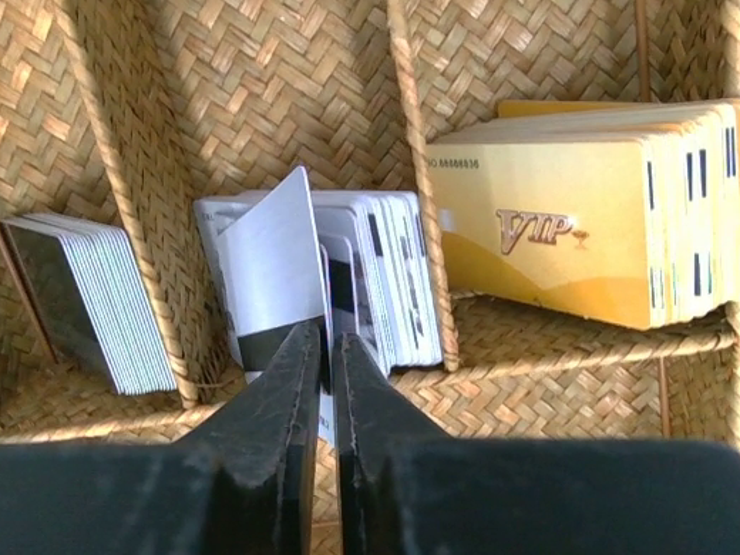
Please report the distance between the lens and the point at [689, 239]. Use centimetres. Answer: I'd estimate 16.8 cm.
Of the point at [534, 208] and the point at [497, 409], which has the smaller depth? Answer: The point at [534, 208] is nearer the lens.
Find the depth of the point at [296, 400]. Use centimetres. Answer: The depth is 9.7 cm.
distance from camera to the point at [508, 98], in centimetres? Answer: About 22.1 cm.
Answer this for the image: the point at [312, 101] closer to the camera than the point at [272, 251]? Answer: no
